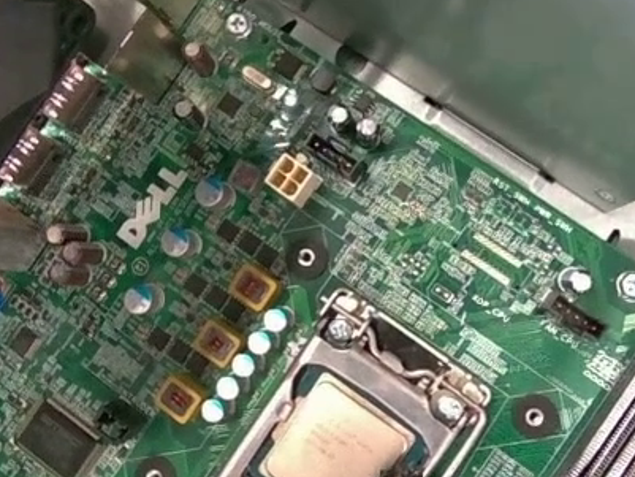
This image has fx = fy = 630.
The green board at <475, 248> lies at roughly 6.7 inches from the camera.
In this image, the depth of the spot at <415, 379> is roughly 6.6 inches.
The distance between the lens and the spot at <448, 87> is 6.5 inches.
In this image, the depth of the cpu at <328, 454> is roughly 6.6 inches.
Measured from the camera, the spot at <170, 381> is 6.9 inches away.
